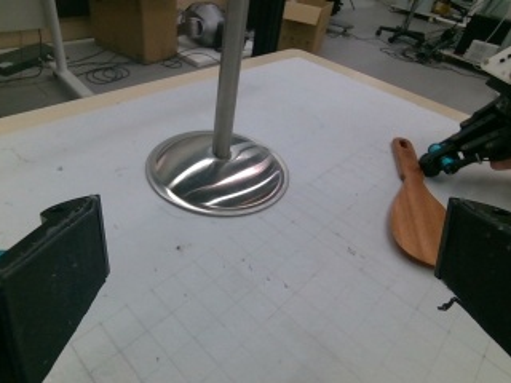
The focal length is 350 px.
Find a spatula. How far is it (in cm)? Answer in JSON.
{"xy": [412, 219], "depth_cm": 32.8}
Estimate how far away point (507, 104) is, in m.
0.356
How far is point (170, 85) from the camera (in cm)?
52.2
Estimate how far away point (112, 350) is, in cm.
21.4
